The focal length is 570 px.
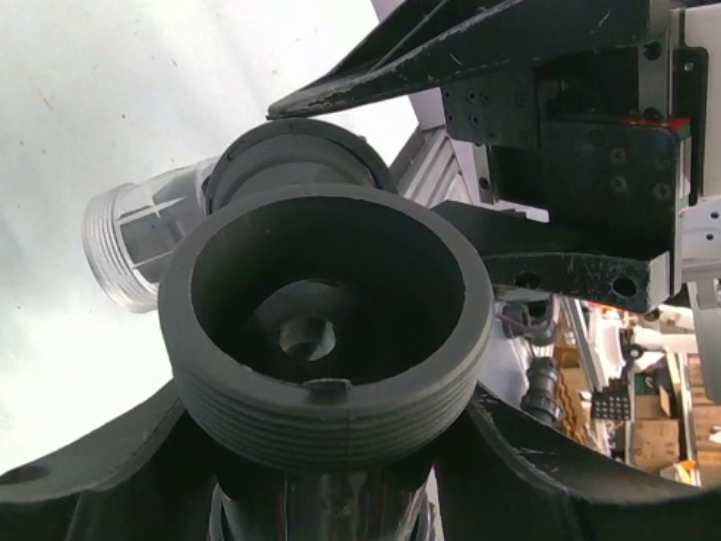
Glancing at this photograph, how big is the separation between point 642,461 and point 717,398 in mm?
3418

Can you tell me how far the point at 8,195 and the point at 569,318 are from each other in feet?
4.387

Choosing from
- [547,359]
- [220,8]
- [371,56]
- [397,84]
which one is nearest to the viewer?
[397,84]

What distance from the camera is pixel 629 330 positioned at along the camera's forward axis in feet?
4.884

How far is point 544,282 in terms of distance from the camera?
0.215 meters

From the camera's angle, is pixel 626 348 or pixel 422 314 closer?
pixel 422 314

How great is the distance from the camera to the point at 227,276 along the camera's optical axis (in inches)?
4.27

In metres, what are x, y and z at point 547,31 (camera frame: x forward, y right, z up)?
(0.174, 0.055, 0.071)

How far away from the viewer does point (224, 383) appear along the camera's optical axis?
0.080 metres

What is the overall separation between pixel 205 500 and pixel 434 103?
2.532ft

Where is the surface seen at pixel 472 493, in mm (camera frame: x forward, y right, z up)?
(99, 19, -39)

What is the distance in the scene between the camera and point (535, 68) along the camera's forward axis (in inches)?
8.23

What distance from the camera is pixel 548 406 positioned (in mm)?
925

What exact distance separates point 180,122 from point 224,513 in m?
0.331

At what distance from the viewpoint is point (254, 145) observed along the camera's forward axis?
7.22 inches

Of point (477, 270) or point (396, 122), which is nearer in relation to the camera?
point (477, 270)

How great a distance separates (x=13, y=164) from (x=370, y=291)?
0.809 feet

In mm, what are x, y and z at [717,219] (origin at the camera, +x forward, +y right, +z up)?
(485, 294, 42)

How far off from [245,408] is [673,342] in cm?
157.8

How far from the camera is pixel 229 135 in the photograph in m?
0.437

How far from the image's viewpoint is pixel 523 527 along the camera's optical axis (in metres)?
0.073

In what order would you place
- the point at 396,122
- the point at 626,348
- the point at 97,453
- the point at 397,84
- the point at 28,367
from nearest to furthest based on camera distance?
the point at 97,453 < the point at 397,84 < the point at 28,367 < the point at 396,122 < the point at 626,348

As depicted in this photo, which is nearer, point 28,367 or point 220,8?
point 28,367
